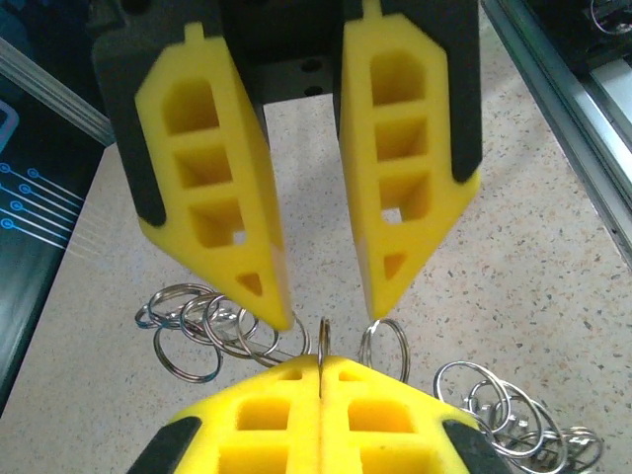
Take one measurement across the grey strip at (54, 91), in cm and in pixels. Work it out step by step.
Real size ~ 5.1 cm
Edges: (45, 105), (61, 83)
Size in the image = sqrt((61 - 45)**2 + (105 - 83)**2) = 27 px
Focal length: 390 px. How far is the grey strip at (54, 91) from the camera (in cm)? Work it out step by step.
Distance = focal length * real size / size in the image = 390 * 5.1 / 27 = 73.7 cm
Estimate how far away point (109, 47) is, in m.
0.07
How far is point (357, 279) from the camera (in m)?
0.31
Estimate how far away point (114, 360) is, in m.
0.43
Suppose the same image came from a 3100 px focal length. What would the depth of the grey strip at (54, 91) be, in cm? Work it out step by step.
Distance = focal length * real size / size in the image = 3100 * 5.1 / 27 = 585.6 cm
